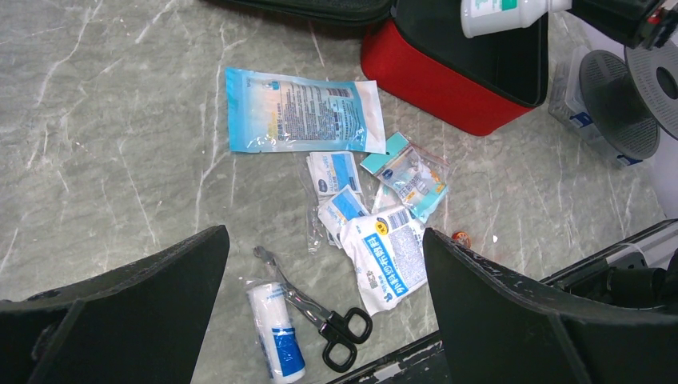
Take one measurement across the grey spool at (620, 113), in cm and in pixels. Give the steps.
Actual size ≈ 19.4 cm
Edge pixels: (588, 53), (645, 158)
Apparent size = √((645 - 588)² + (158 - 53)²) = 119 px
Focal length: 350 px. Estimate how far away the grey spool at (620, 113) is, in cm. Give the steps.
Depth = focal length · actual size / apparent size = 350 · 19.4 / 119 = 57.1 cm
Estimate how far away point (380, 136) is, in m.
0.401
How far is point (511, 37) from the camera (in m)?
0.519
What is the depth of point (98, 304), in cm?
7.0
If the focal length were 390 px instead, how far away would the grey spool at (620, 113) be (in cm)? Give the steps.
Depth = focal length · actual size / apparent size = 390 · 19.4 / 119 = 63.6 cm
